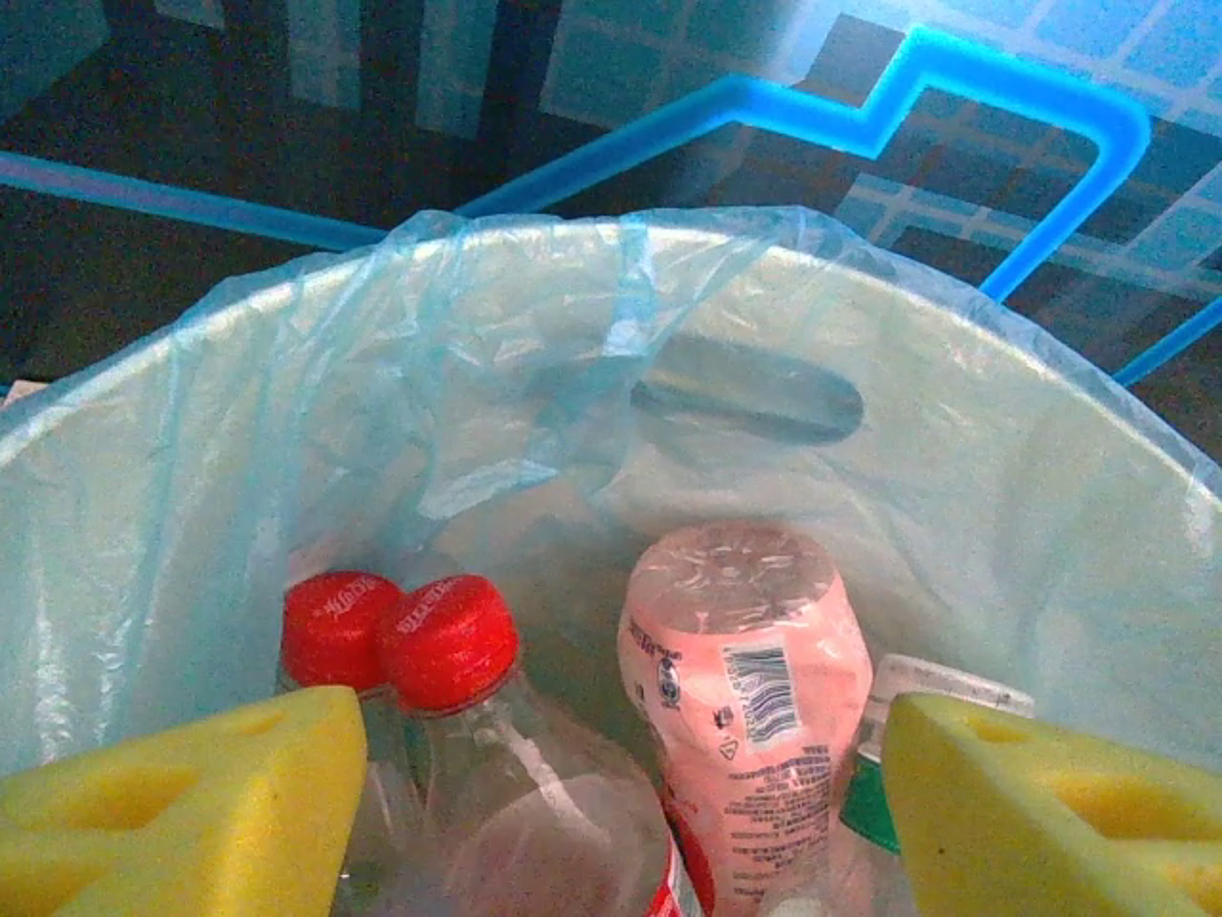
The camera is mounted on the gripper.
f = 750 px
Tap the pink-labelled bottle at (745, 660) on its side farthest from the red cap at (447, 644). Does it scoot right or left as the camera sees it?
Left
If the red cap at (447, 644) is tapped gently on its right side as the camera sees it, so it shifts a bit, are the pink-labelled bottle at (745, 660) and the red cap at (447, 644) closer together or further apart afterwards?
Further apart
